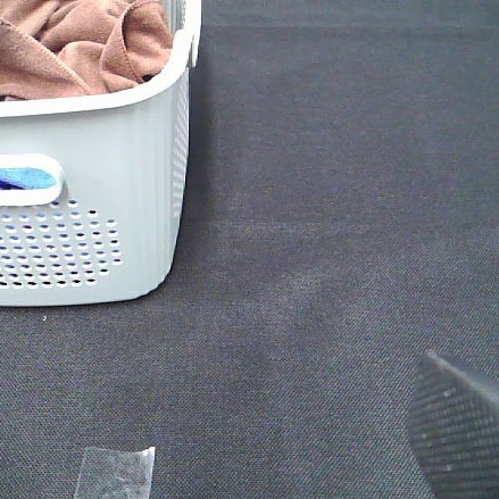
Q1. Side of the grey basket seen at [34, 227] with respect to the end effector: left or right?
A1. left

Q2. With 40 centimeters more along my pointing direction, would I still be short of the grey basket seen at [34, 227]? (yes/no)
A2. no

